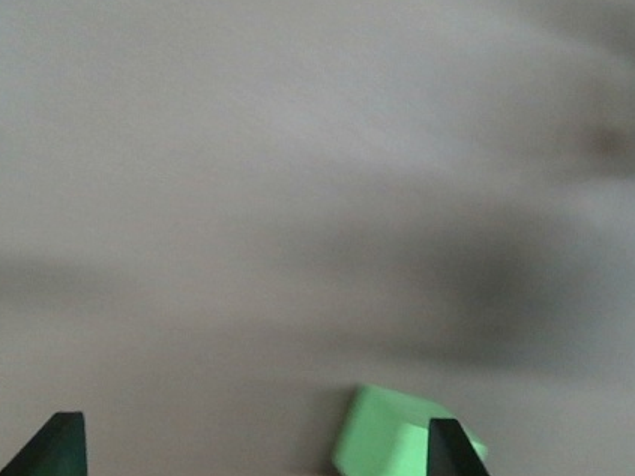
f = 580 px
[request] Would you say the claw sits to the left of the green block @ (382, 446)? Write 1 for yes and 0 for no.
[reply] 1
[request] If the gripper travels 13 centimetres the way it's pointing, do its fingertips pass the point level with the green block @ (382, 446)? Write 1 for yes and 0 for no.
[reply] 0
